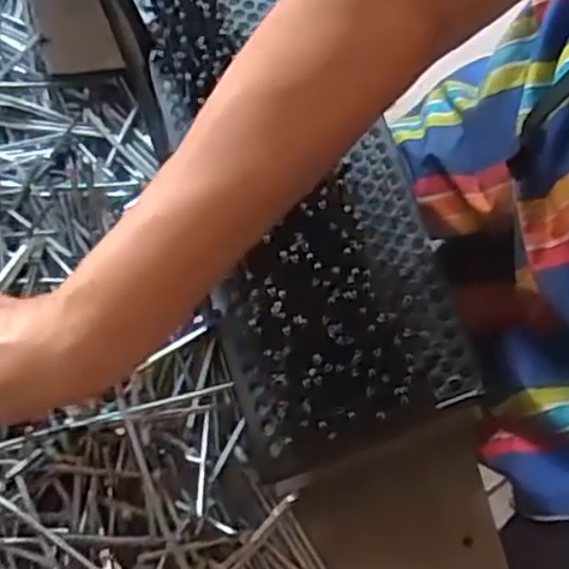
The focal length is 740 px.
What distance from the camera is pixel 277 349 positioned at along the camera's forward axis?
43.4cm

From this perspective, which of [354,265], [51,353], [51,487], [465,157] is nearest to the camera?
[51,353]

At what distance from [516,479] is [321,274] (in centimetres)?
27.9

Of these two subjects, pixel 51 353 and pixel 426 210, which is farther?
pixel 426 210

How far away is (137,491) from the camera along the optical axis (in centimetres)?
49.3

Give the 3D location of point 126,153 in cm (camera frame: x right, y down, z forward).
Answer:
(-12.0, -10.2, 57.9)

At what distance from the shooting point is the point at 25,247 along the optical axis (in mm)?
514

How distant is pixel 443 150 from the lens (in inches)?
22.73

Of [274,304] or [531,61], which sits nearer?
[274,304]

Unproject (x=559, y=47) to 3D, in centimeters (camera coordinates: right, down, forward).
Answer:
(20.7, -17.7, 52.1)

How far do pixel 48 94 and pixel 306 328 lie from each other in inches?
11.99

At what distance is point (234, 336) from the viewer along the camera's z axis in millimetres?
475

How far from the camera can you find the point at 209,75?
1.549ft

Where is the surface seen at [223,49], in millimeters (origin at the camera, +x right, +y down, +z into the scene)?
(-40, -152, 470)

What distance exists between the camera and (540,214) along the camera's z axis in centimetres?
52.9

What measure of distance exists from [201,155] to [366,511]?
299mm

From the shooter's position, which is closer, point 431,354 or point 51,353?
point 51,353

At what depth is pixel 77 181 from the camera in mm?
540

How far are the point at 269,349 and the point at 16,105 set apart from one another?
29.8cm

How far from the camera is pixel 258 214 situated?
0.35 m

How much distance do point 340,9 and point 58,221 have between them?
0.28 metres

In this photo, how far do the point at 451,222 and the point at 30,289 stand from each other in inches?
12.05

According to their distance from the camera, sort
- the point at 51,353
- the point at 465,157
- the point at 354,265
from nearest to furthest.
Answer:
1. the point at 51,353
2. the point at 354,265
3. the point at 465,157
